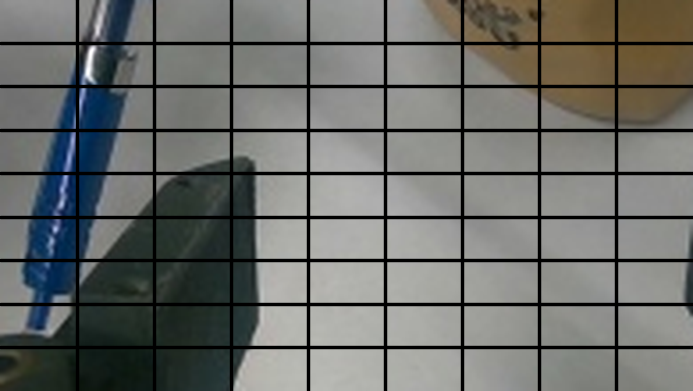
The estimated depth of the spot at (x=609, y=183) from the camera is 15.3 centimetres.
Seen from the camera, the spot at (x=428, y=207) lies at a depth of 16.7 centimetres.
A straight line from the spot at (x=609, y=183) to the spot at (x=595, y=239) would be 1.2 centimetres long.
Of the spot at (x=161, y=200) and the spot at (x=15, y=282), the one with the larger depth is the spot at (x=15, y=282).
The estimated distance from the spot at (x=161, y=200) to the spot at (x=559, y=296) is 8.7 centimetres.
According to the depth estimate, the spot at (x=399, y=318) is 15.9 centimetres from the camera.
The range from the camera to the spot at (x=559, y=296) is 14.8 centimetres.
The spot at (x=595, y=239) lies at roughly 14.9 centimetres from the camera.
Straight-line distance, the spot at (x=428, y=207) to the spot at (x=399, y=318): 2.5 centimetres.
